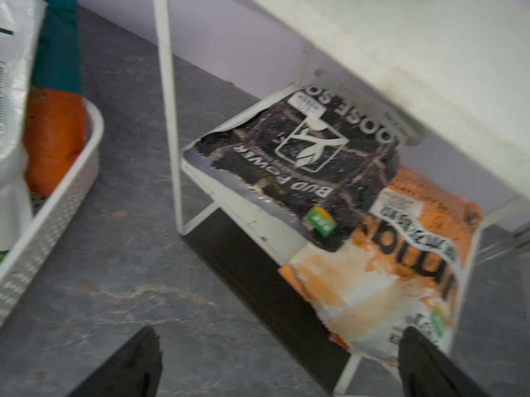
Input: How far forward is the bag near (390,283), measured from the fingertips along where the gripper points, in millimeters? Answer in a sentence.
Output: Depth-wise, along the approach, the bag near (390,283) lies in front of the fingers by 91 mm.
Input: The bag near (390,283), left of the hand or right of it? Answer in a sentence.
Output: The lateral correction needed for the bag near (390,283) is to the right.
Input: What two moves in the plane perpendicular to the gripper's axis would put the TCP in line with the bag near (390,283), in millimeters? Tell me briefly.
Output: Go 85 mm to the right and 62 mm down.
